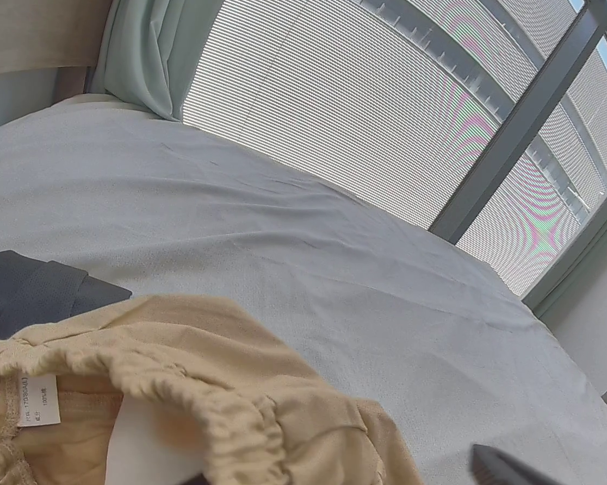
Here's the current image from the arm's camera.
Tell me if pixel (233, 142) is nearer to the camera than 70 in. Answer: yes
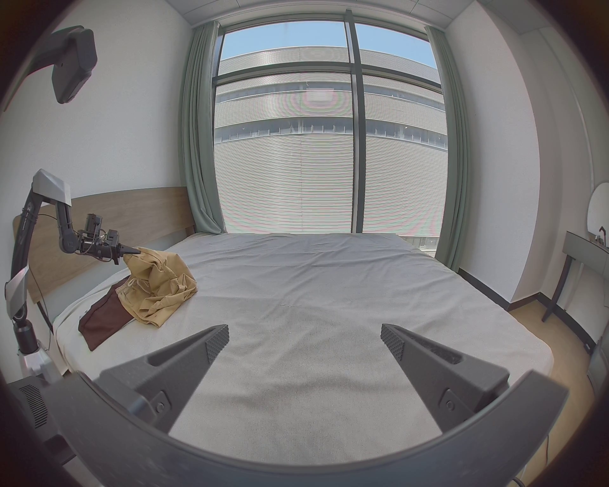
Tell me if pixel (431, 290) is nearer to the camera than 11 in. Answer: no
